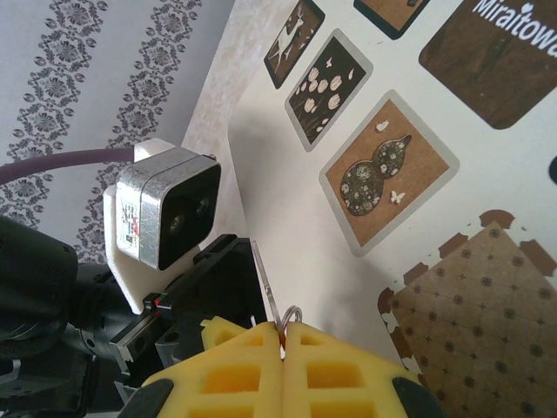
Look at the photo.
(1) Camera distance of the point at [528, 157]? Measure in millimetres. No need to be exact.
Solution: 69
(2) depth from camera for the point at [372, 372]
Measure in millimetres. No need to be exact.
Solution: 66
(3) Work out how far the point at [522, 300] is from the camera's viewpoint. Measure in millimetres. No need to be exact.
Solution: 64
(4) Which of the point at [349, 308] and the point at [11, 109] is at the front, depth-wise?
Solution: point at [349, 308]
(5) Is the point at [122, 176] nearer the camera than the point at [103, 303] is?
Solution: yes
